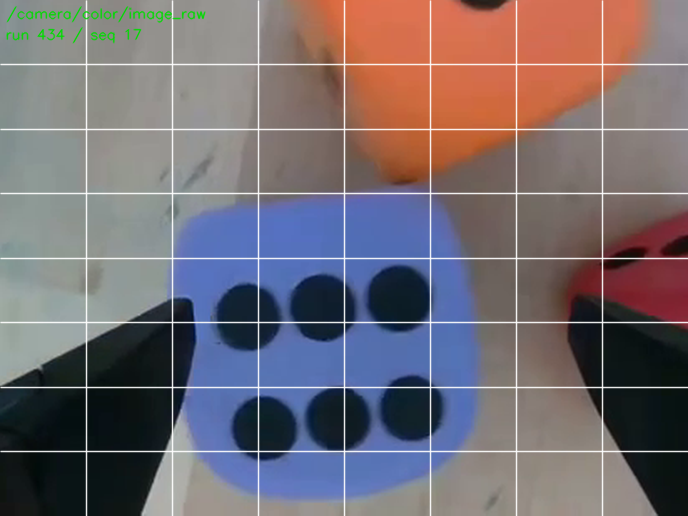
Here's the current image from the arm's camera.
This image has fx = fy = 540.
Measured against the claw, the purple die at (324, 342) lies left.
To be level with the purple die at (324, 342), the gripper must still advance 0.6 in.
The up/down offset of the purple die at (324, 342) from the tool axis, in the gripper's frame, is 0.7 in down.
